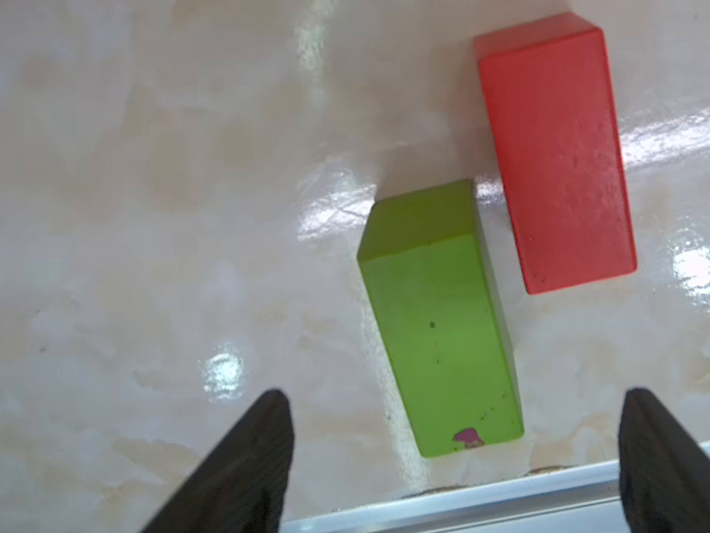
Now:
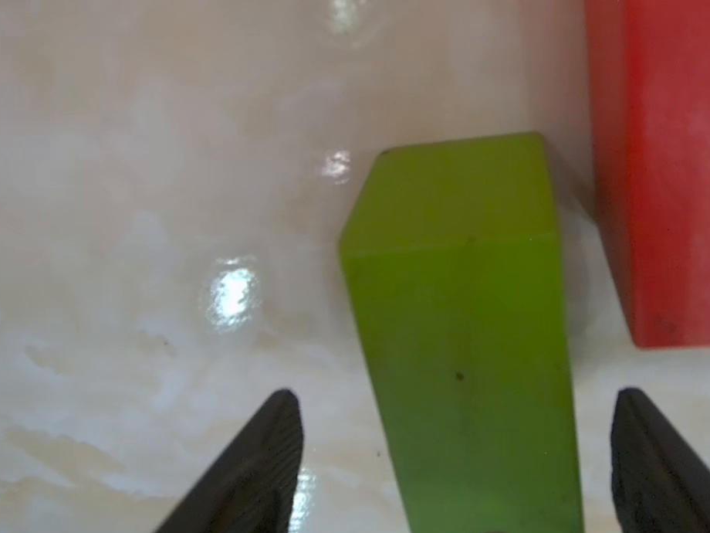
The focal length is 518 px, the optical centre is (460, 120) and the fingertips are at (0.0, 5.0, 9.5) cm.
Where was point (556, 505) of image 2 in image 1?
[500, 402]
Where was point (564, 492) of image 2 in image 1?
[504, 391]
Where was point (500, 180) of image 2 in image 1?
[445, 209]
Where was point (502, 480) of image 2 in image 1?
[466, 390]
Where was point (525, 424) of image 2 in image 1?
[473, 346]
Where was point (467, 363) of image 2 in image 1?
[435, 315]
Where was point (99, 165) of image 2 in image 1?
[191, 235]
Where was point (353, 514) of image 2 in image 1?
[375, 469]
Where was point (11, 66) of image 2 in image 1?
[134, 178]
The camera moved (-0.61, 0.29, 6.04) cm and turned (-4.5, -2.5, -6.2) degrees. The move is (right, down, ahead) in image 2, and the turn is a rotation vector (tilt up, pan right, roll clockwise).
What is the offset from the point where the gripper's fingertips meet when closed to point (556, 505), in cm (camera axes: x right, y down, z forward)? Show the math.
Match in image 1: (500, 402)
Lens distortion: small
With the camera's turn undone = (500, 402) rotated by (4.5, 2.5, 6.2) degrees = (493, 356)
Parallax in y = 356 - 505 = -149 px
Pixels from centre = 356 - 120 = 236 px
Depth = (focal length × move down - pixels from centre × move ahead) / parallax = (518 × 0.29 - 236 × 6.04) / (-149) = (150.22 - 1425.44) / (-149) = -1275.22 / (-149) = 8.6 cm
Right of the camera ≈ 1.6 cm
Down from the camera ≈ 6.0 cm
Offset = (right, down, depth) - fingertips = (1.6, 6.0, 8.6) - (0.0, 5.0, 9.5) = (1.6, 1.0, -0.9) cm
Would the fingertips close on that exact spot? yes
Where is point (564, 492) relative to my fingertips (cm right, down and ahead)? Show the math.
Match in image 1: (504, 391)
Lens distortion: small
With the camera's turn undone = (504, 391) rotated by (4.5, 2.5, 6.2) degrees = (498, 346)
Parallax in y = 346 - 492 = -146 px
Pixels from centre = 346 - 120 = 226 px
Depth = (focal length × move down - pixels from centre × move ahead) / parallax = (518 × 0.29 - 226 × 6.04) / (-146) = (150.22 - 1365.04) / (-146) = -1214.82 / (-146) = 8.3 cm
Right of the camera ≈ 1.7 cm
Down from the camera ≈ 5.6 cm
Offset = (right, down, depth) - fingertips = (1.7, 5.6, 8.3) - (0.0, 5.0, 9.5) = (1.7, 0.6, -1.2) cm
Would the fingertips close on that exact spot? yes
